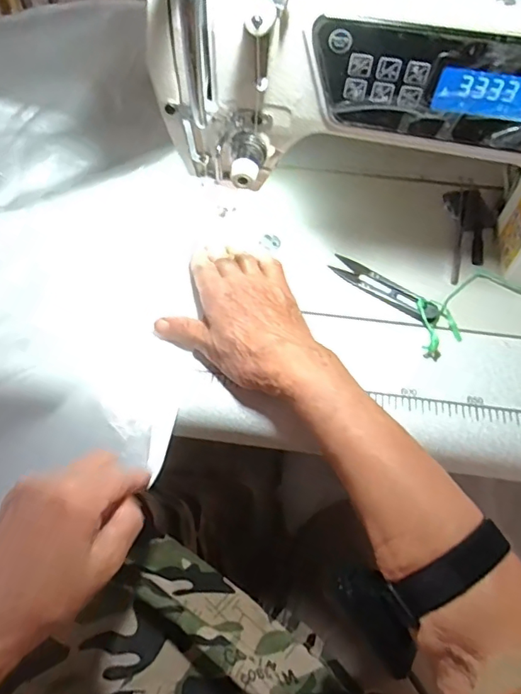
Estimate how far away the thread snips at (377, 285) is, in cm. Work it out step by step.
Endpoints: (329, 265), (435, 323)
Real size ≈ 10.3 cm
Size in pixels = √((435 − 329)² + (323 − 265)²) = 121 px
Focal length ≈ 500 px
Depth = focal length × real size / size in pixels = 500 × 10.3 / 121 = 42.6 cm
